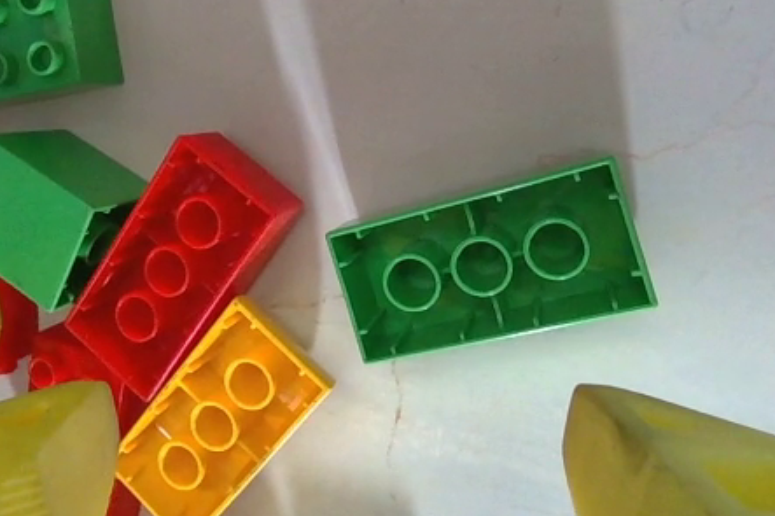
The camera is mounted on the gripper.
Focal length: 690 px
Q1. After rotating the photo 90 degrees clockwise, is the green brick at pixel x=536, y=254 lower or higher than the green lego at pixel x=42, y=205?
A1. lower

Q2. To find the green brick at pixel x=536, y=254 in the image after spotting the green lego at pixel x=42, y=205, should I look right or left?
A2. right

